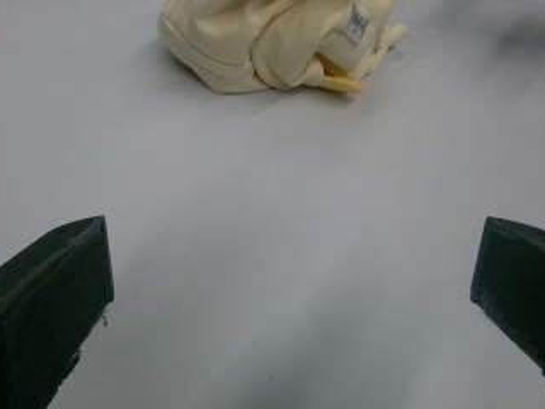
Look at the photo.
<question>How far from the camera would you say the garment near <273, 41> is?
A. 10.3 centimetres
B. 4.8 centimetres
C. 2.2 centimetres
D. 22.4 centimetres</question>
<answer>D</answer>
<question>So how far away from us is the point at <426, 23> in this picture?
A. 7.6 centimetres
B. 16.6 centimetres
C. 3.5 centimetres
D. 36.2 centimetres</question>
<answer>D</answer>
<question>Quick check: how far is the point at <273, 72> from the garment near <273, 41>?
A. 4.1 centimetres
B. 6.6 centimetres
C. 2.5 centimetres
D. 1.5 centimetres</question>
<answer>C</answer>
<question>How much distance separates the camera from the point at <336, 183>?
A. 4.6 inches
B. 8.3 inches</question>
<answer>B</answer>
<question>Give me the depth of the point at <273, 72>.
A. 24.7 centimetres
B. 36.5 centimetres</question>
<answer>A</answer>
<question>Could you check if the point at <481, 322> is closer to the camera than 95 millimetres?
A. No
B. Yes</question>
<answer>A</answer>
